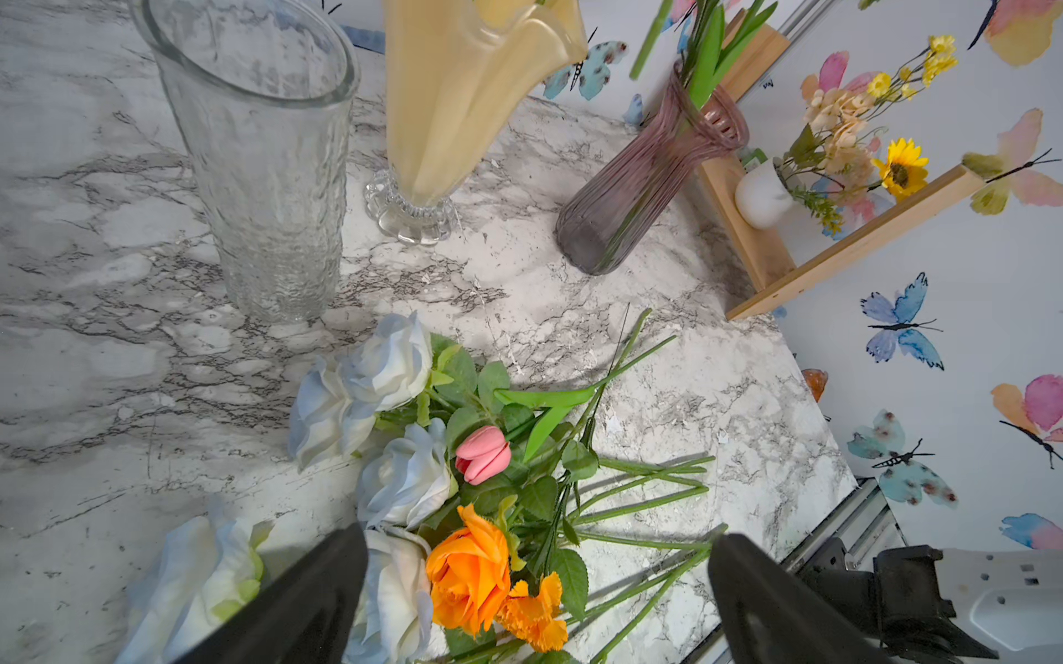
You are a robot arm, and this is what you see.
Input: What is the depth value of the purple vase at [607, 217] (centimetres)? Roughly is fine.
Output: Approximately 41 cm
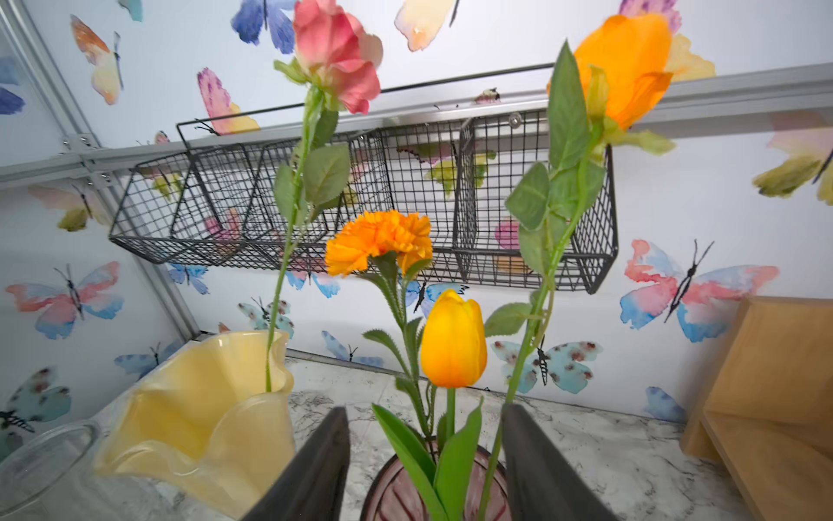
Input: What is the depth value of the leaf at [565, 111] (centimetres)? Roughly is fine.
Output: Approximately 16 cm
